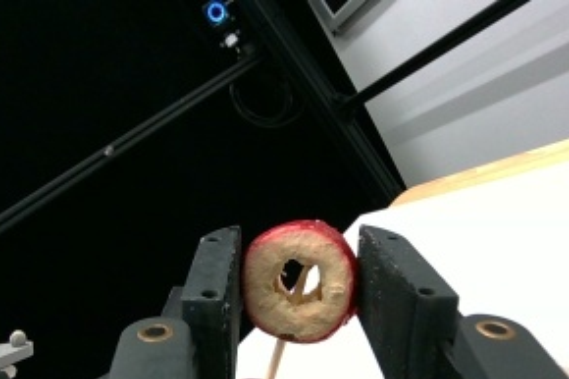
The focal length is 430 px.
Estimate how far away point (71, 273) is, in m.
1.236
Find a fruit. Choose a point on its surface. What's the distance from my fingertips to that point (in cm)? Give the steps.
Where the fingertips would meet: pixel (297, 260), depth ≈ 11.2 cm
Fruit: pixel (301, 317), depth ≈ 9.6 cm
Ahead = object depth - fingertip depth = 9.6 - 11.2 = -1.6 cm
Right of the fingertips ≈ -0.1 cm
Down from the fingertips ≈ 1.2 cm
Total distance = √(ahead² + right² + down²) = √((-1.6)² + (-0.1)² + 1.2²) = 2.0 cm
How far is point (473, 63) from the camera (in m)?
1.448
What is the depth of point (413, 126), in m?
1.717
